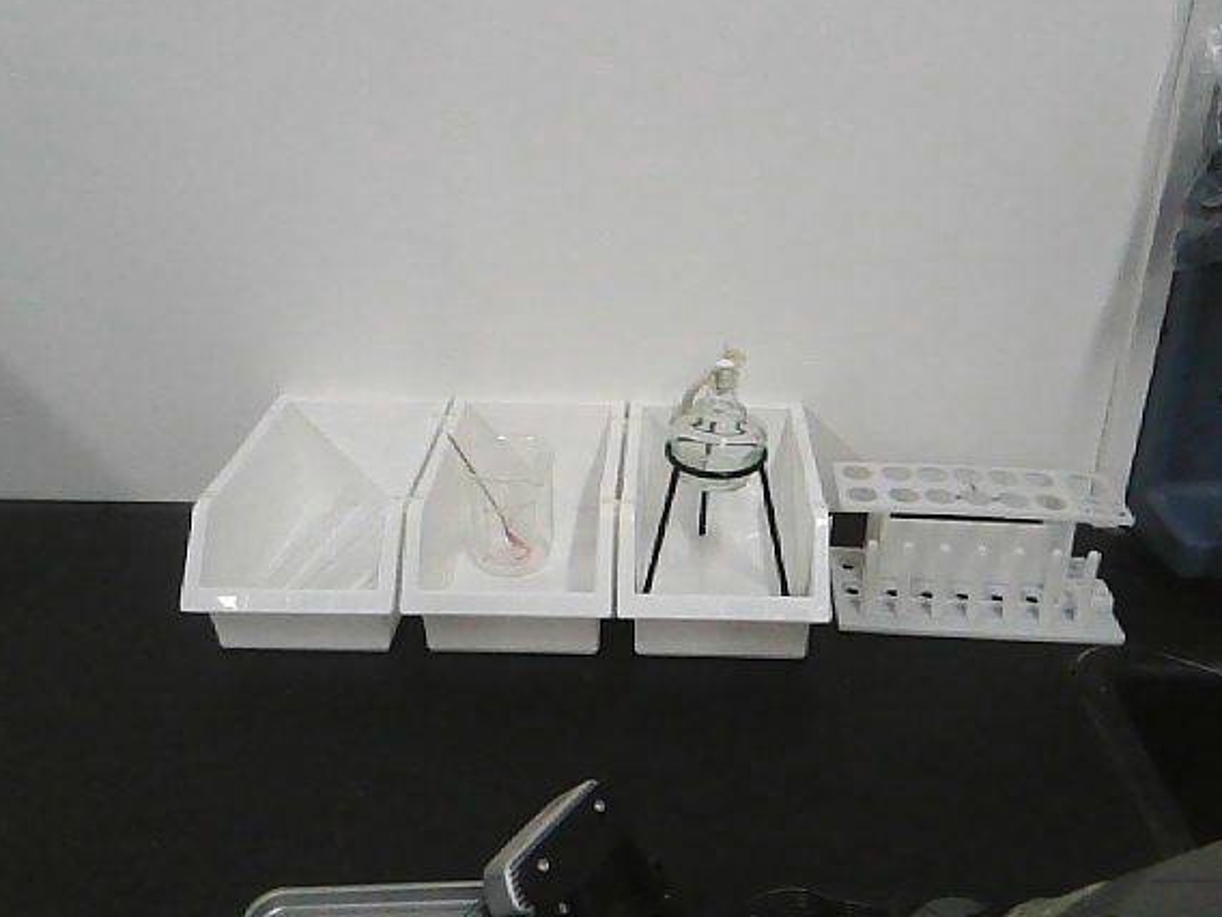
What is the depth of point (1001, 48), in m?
0.822
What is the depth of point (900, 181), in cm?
86.0
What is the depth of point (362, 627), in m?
0.795
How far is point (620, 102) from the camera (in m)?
0.843
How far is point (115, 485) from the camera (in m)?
1.010
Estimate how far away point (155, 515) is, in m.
0.992
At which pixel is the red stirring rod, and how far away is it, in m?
(519, 541), 0.923 m
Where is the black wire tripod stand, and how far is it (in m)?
(760, 470), 0.957 m
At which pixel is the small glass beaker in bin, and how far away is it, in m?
(515, 476), 0.963 m
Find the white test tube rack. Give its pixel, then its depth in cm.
(962, 549), 86.1 cm
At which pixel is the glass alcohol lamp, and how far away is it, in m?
(717, 429), 0.861 m
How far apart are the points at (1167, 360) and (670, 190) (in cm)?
43.9
